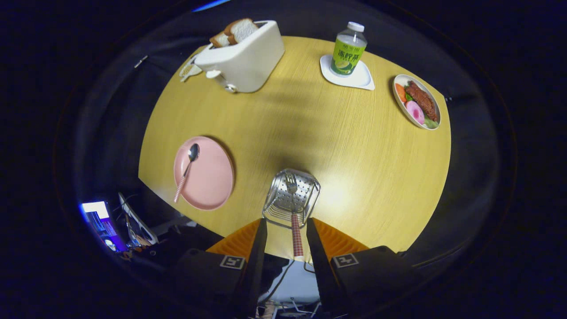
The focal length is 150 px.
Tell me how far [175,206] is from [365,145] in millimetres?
601

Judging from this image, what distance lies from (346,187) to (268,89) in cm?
32.2

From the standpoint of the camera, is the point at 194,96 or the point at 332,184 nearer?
the point at 332,184

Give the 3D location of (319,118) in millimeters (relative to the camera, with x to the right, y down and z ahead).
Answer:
(70, -119, 297)

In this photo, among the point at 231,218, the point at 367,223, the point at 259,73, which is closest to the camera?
the point at 259,73

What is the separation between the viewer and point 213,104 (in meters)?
0.33

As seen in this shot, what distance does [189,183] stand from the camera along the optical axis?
34.4cm

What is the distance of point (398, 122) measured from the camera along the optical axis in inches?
10.49

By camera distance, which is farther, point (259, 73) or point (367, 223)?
point (367, 223)

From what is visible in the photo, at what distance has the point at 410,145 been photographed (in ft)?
0.86

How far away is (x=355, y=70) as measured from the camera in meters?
0.27

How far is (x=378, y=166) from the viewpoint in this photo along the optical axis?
28.0 cm

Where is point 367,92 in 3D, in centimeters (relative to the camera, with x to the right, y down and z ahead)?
(20.0, -20.8, 27.6)

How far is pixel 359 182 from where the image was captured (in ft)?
0.94

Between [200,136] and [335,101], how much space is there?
1.188ft

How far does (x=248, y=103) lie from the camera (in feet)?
1.05

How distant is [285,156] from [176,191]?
0.38 metres

